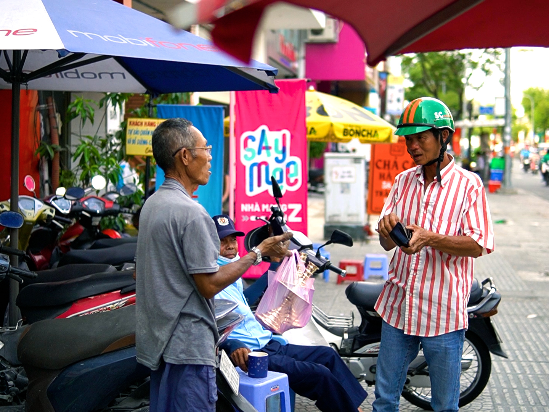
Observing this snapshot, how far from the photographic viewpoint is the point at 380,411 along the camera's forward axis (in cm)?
354

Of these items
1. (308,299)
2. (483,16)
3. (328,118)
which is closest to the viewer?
(483,16)

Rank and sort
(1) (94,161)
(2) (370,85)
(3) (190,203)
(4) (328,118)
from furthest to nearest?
(2) (370,85) > (4) (328,118) > (1) (94,161) > (3) (190,203)

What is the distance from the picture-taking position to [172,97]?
9372 millimetres

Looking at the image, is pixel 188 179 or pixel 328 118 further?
pixel 328 118

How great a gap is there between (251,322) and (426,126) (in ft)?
4.83

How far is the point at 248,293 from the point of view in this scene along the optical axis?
15.6 feet

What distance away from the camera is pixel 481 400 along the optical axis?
5.19m

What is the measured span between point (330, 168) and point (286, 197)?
4.64m

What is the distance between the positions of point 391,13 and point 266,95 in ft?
22.3

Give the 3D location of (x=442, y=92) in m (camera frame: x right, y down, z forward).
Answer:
(11.47, -7.73, 48.84)

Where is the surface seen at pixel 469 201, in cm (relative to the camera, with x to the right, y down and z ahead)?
(91, -2, 335)

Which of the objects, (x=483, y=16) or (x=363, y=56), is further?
(x=363, y=56)

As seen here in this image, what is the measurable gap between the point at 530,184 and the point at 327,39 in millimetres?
17019

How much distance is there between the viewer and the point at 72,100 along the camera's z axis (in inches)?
355

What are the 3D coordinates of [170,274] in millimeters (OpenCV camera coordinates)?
(-409, 269, 2783)

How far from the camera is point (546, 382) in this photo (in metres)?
5.58

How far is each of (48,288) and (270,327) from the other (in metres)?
1.32

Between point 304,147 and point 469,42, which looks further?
point 304,147

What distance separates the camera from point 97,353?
139 inches

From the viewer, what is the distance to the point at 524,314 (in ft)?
26.3

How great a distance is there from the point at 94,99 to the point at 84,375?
7027mm

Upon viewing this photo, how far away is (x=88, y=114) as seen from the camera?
7.81 m
